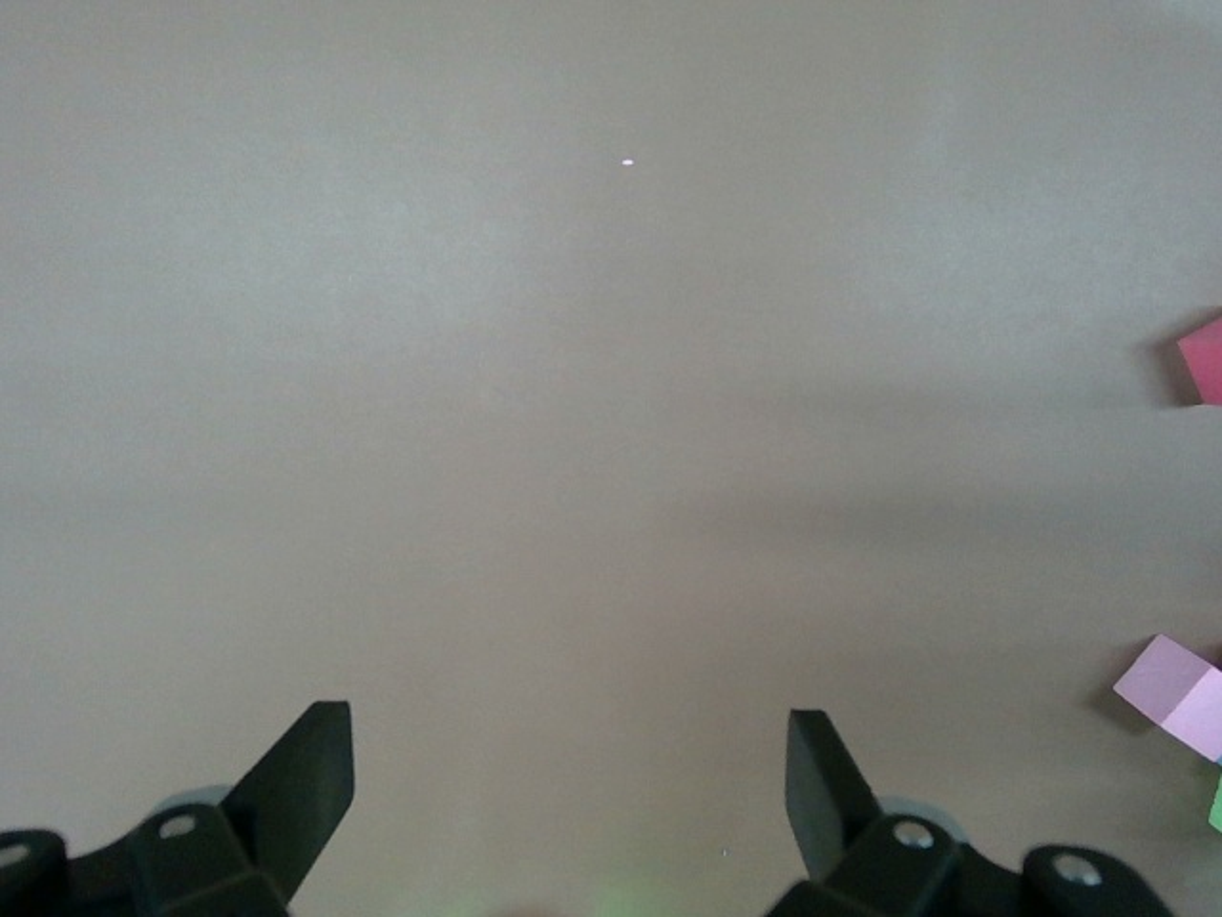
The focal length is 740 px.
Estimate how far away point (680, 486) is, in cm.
61.7
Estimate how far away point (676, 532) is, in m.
0.626
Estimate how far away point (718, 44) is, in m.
0.548
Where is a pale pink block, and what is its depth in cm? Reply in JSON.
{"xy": [1169, 669], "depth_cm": 61.5}
